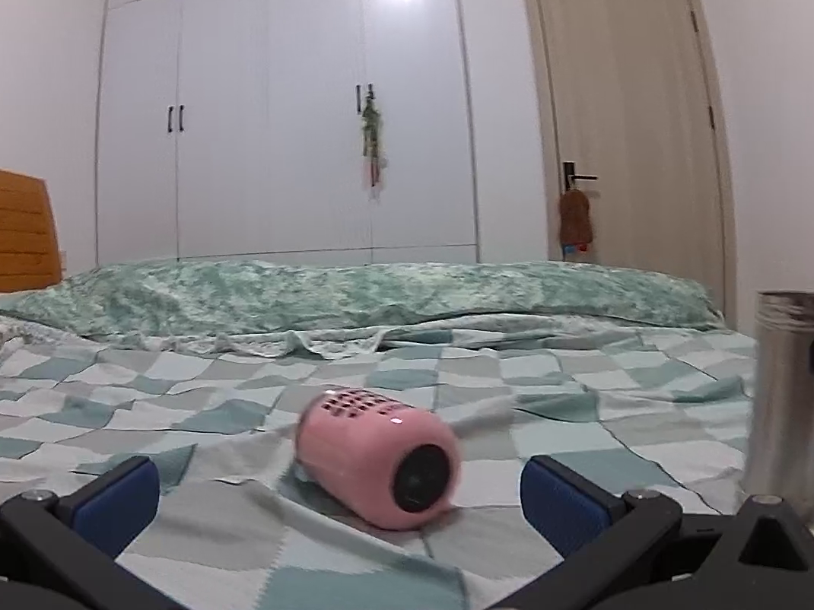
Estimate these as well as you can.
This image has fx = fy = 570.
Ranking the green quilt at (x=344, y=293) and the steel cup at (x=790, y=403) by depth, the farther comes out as the green quilt.
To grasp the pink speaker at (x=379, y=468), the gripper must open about 8.2 cm.
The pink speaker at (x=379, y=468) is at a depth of 34.4 cm.
